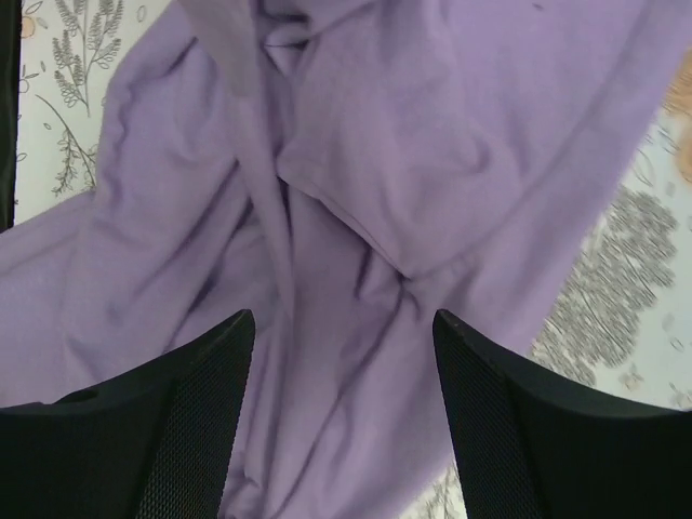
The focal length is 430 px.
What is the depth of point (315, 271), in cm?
23.1
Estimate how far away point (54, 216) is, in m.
0.238
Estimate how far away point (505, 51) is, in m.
0.220
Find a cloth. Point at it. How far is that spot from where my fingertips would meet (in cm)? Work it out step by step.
Where the fingertips would meet: pixel (342, 319), depth ~ 14.9 cm
Cloth: pixel (363, 167), depth ~ 22.4 cm
Ahead = object depth - fingertip depth = 22.4 - 14.9 = 7.5 cm
Right of the fingertips ~ 1.1 cm
Down from the fingertips ~ -7.0 cm
Straight-line distance = sqrt(ahead**2 + right**2 + down**2) = sqrt(7.5**2 + 1.1**2 + (-7.0)**2) = 10.3 cm
